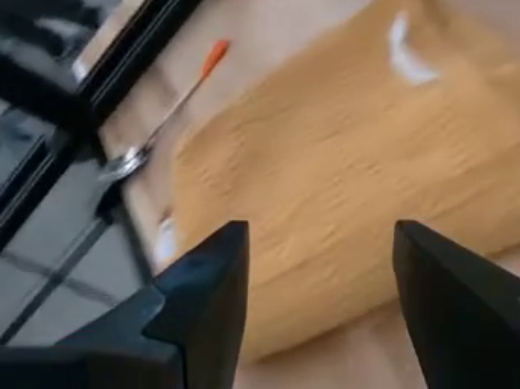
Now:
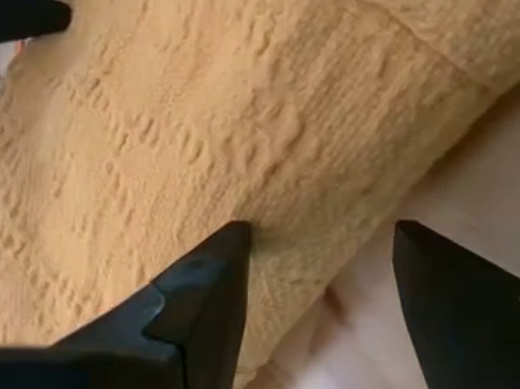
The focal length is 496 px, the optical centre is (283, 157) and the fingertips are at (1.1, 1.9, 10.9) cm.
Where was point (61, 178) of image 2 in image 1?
[281, 166]
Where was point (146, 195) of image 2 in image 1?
[358, 197]
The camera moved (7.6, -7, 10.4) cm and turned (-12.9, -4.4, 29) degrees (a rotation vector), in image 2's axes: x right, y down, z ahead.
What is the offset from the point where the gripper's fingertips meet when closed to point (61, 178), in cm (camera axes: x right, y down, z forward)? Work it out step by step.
In image 1: (281, 166)
Lens distortion: small
Corrected for the turn = (281, 166) rotated by (12.9, 4.4, -29) degrees = (295, 48)
Shift in x = 295 - 61 = 234 px
Pixels from centre = 295 - 283 = 12 px
Depth = (focal length * move right - pixels from centre * move ahead) / shift = (496 * 7.6 - 12 * 10.4) / 234 = (3769.6 - 124.8) / 234 = 3644.8 / 234 = 15.6 cm
Right of the camera = (x - centre x) * depth / focal length = (61 - 283) * 15.6 / 496 = -7.0 cm
Down from the camera = (y - centre y) * depth / focal length = (178 - 157) * 15.6 / 496 = 0.7 cm
From the fingertips = (right, down, depth) - fingertips = (-7.0, 0.7, 15.6) - (1.1, 1.9, 10.9) = (-8.1, -1.2, 4.7) cm
Would the fingertips close on that exact spot? no
